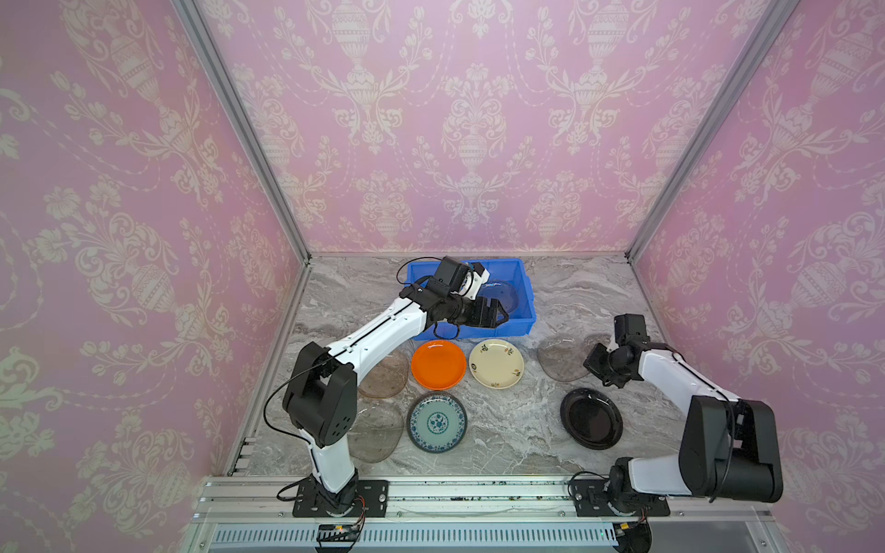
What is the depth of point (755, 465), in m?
0.43
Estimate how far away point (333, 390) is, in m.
0.46
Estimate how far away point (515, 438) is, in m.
0.84
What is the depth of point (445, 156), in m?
0.98
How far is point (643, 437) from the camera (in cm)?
83.7
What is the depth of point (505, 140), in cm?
94.2
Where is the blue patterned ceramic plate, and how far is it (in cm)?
(437, 422), 85.8 cm
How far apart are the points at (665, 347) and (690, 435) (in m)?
0.22
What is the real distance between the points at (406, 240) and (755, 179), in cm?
96.6
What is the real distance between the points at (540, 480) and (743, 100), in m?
1.01
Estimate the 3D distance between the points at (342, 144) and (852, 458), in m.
1.27
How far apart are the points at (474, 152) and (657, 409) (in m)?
0.84
